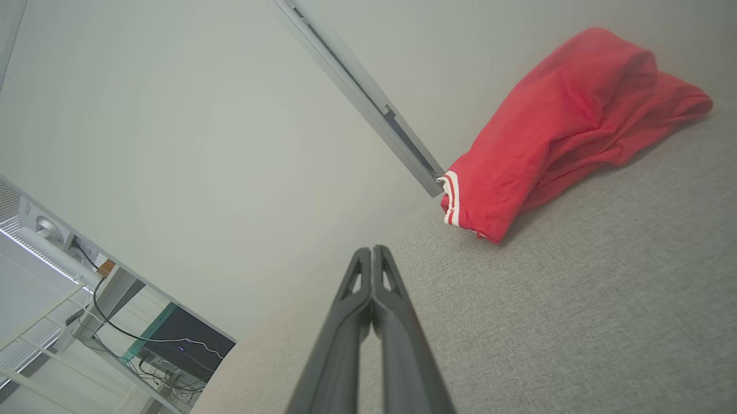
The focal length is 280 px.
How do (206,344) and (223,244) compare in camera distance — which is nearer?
(223,244)

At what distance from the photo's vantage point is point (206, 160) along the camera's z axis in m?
0.768

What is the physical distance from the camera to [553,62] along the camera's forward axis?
25.2cm

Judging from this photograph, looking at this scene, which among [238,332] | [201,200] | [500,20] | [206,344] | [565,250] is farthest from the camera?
[206,344]

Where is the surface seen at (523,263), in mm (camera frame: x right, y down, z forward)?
(121, 45, 218)

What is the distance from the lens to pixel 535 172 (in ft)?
0.720

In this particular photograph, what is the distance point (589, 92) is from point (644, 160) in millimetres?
64

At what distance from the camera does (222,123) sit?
717mm

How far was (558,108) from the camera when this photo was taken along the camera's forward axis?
0.732 feet

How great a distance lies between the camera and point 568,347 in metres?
0.159

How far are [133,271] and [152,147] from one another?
1.581 feet

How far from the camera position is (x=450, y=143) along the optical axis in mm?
686

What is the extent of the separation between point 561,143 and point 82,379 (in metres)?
2.620

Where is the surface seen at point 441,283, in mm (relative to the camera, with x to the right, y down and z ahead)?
(71, 73, 268)

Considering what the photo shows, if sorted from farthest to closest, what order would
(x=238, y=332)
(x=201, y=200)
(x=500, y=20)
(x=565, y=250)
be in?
(x=238, y=332)
(x=201, y=200)
(x=500, y=20)
(x=565, y=250)

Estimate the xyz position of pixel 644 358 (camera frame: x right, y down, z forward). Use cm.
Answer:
(13.5, 7.5, 13.1)

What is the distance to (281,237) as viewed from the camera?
0.867 metres

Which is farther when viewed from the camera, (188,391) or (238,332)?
(188,391)

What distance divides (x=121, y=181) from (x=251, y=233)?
40.2cm

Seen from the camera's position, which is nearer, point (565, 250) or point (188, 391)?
point (565, 250)

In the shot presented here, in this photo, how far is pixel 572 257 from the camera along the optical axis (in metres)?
0.192

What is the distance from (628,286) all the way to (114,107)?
1018 mm

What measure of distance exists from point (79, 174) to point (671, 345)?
1.218m
